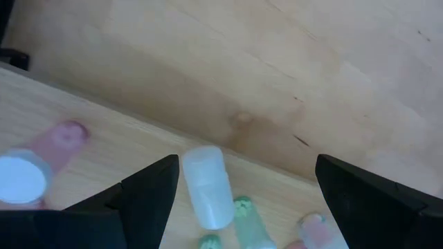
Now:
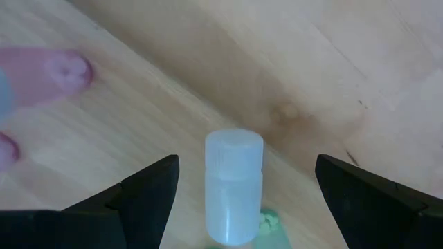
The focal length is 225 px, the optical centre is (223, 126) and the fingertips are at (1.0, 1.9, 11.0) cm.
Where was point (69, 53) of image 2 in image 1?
[67, 124]
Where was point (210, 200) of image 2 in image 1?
[196, 202]
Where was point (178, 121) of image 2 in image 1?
[158, 150]
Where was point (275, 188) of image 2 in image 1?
[242, 179]
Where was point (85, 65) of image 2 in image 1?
[81, 129]
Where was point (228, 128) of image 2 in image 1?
[195, 147]
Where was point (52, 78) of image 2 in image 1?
[61, 146]
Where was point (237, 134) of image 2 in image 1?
[202, 151]
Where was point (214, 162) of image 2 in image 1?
[191, 175]
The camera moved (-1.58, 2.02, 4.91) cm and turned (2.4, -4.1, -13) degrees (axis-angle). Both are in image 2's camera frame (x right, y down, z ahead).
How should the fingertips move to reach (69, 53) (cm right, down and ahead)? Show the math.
In image 1: (67, 124)
Lens distortion: small
With the camera's turn undone = (67, 124) rotated by (-2.4, 4.1, 13) degrees = (93, 102)
Shift in y = 102 - 53 = 49 px
Pixels from centre = 102 - 126 = -24 px
Depth = (focal length * move down - pixels from centre * move ahead) / shift = (225 * 2.02 - (-24) * 4.91) / 49 = (454.5 - (-117.84)) / 49 = 572.34 / 49 = 11.7 cm
Right of the camera = (x - centre x) * depth / focal length = (69 - 223) * 11.7 / 225 = -8.0 cm
Down from the camera = (y - centre y) * depth / focal length = (53 - 126) * 11.7 / 225 = -3.8 cm
From the fingertips = (right, down, depth) - fingertips = (-8.0, -3.8, 11.7) - (1.0, 1.9, 11.0) = (-9.0, -5.7, 0.7) cm
Would the fingertips close on that exact spot? no
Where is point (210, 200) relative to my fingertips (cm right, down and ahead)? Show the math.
In image 1: (196, 202)
Lens distortion: small
With the camera's turn undone = (196, 202) rotated by (-2.4, 4.1, 13) degrees = (194, 206)
Shift in x = 194 - 210 = -16 px
Pixels from centre = 194 - 223 = -29 px
Depth = (focal length * move right - pixels from centre * move ahead) / shift = (225 * (-1.58) - (-29) * 4.91) / (-16) = (-355.5 - (-142.39)) / (-16) = -213.11 / (-16) = 13.3 cm
Right of the camera = (x - centre x) * depth / focal length = (210 - 223) * 13.3 / 225 = -0.8 cm
Down from the camera = (y - centre y) * depth / focal length = (200 - 126) * 13.3 / 225 = 4.4 cm
From the fingertips = (right, down, depth) - fingertips = (-0.8, 4.4, 13.3) - (1.0, 1.9, 11.0) = (-1.8, 2.5, 2.3) cm
Would the fingertips close on that exact spot? no
